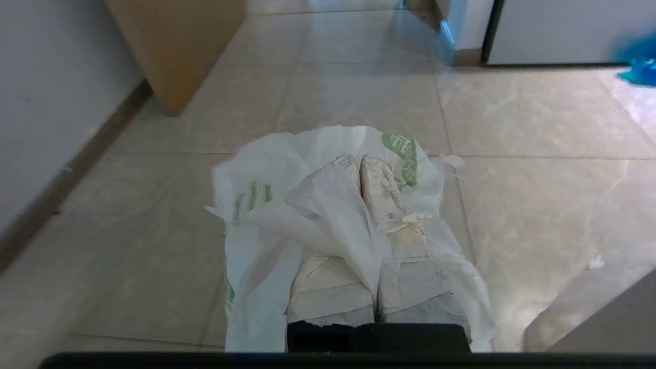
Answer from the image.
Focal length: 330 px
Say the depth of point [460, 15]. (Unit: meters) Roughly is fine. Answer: 1.32 m
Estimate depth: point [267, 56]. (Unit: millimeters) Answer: 1611 mm
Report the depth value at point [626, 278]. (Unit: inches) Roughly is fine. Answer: 29 in
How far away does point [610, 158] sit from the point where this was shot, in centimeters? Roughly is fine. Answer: 98 cm
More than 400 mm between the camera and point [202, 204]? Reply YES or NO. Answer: YES
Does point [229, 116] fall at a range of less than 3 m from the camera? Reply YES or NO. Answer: YES
